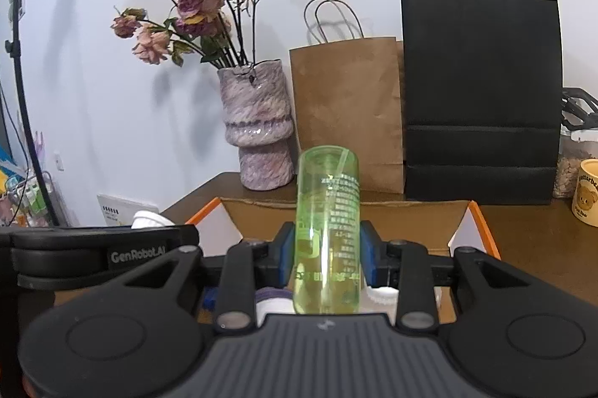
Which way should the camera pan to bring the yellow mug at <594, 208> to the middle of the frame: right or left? right
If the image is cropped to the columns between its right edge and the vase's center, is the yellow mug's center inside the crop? yes
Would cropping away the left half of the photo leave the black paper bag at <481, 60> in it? yes
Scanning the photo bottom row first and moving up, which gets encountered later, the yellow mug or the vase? the vase
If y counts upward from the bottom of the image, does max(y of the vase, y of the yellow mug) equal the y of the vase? yes
